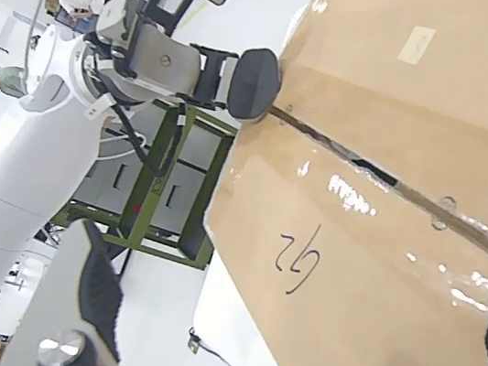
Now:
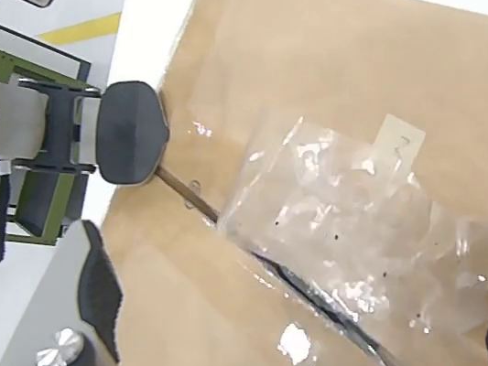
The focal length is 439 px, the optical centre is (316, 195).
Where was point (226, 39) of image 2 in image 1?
[327, 14]
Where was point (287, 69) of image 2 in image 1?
[359, 19]
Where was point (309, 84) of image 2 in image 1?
[371, 24]
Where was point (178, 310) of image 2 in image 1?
[270, 193]
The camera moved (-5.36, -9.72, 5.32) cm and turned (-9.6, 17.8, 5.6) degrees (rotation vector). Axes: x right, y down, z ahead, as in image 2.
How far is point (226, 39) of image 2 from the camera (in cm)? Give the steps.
In image 1: (327, 14)
Lens distortion: small
With the camera's turn undone = (327, 14) rotated by (9.6, -17.8, -5.6) degrees = (156, -85)
Disparity in y = -85 - 39 = -124 px
Pixels from centre = -85 - 195 = -280 px
Depth = (focal length * move down - pixels from centre * move ahead) / disparity = (439 * (-9.72) - (-280) * 5.32) / (-124) = (-4267.08 - (-1489.6)) / (-124) = -2777.48 / (-124) = 22.4 cm
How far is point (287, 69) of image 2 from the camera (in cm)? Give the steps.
In image 1: (359, 19)
Lens distortion: small
With the camera's turn undone = (359, 19) rotated by (9.6, -17.8, -5.6) degrees = (195, -77)
Disparity in y = -77 - 69 = -146 px
Pixels from centre = -77 - 195 = -272 px
Depth = (focal length * move down - pixels from centre * move ahead) / disparity = (439 * (-9.72) - (-272) * 5.32) / (-146) = (-4267.08 - (-1447.04)) / (-146) = -2820.04 / (-146) = 19.3 cm
